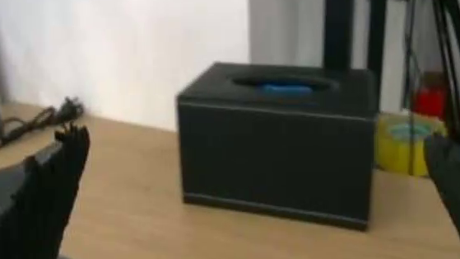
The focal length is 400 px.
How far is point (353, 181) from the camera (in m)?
0.387
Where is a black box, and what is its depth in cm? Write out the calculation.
Position in the image: (276, 139)
Opposite edges: (179, 138), (373, 150)
Span in pixels = √((373 - 179)² + (150 - 138)²) = 194 px
True span ≈ 19.8 cm
Distance = focal length × true span / span in pixels = 400 × 19.8 / 194 = 40.8 cm
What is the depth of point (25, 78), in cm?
77.8
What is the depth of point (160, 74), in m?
0.629
